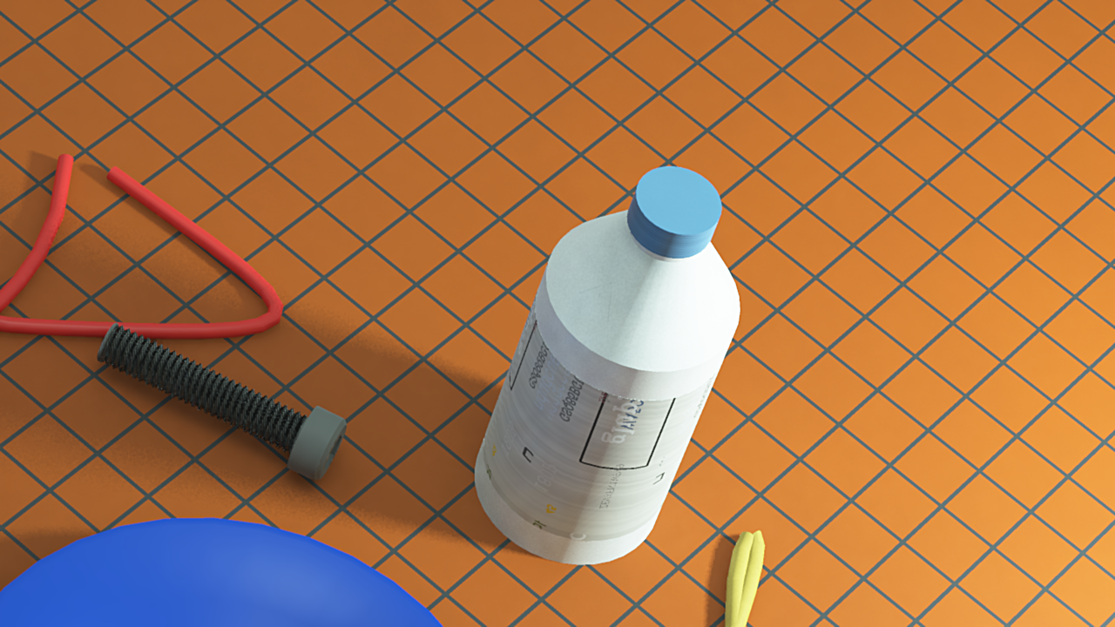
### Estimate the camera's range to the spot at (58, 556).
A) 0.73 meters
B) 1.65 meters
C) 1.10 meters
B

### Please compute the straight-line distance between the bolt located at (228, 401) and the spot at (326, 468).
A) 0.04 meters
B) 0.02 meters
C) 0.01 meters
A

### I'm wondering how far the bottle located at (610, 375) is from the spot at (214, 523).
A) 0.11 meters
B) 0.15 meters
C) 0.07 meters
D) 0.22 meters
B

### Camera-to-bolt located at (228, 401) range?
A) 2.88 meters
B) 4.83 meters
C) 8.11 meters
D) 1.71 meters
D

